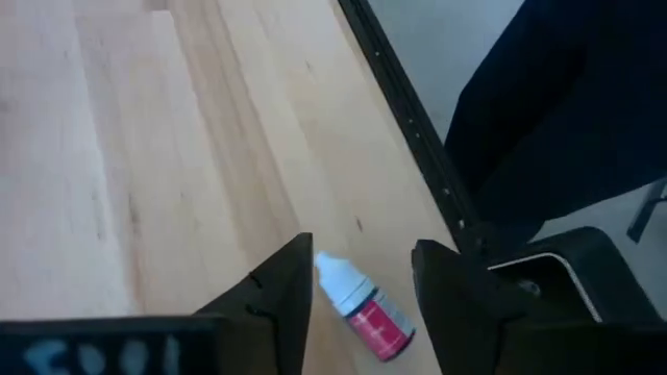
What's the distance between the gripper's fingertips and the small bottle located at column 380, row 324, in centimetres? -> Approx. 3.9 cm
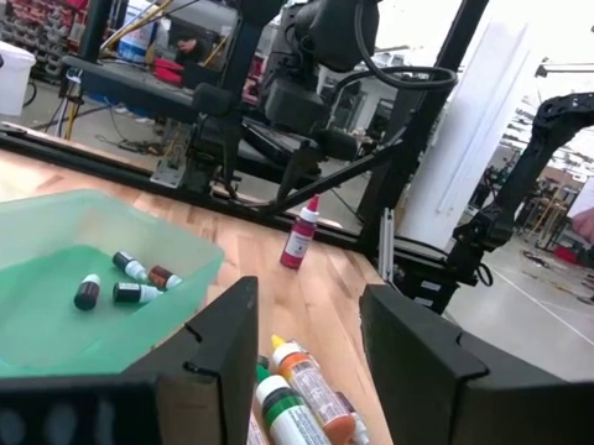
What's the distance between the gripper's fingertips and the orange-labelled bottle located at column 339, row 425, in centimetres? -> Approx. 21.1 cm
